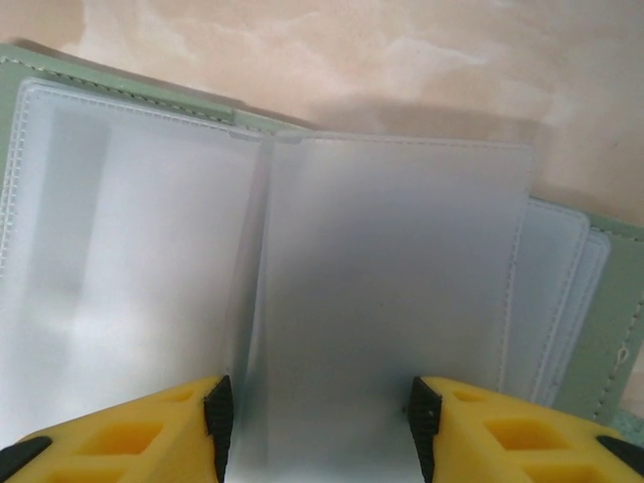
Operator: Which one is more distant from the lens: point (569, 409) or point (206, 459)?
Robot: Point (569, 409).
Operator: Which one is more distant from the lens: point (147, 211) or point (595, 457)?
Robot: Point (147, 211).
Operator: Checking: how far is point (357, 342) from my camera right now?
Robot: 3.5 inches.
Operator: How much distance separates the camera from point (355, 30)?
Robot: 3.4 inches.
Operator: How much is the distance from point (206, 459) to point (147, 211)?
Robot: 2.1 inches.
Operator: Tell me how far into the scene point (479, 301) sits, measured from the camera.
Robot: 3.4 inches.
